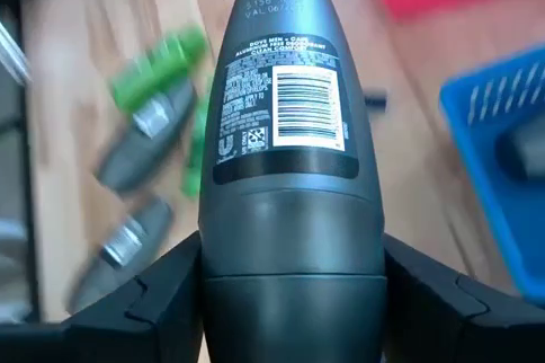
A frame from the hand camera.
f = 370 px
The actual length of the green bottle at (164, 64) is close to ten centimetres.
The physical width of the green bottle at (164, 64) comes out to three centimetres.
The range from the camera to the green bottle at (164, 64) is thirty-two centimetres.
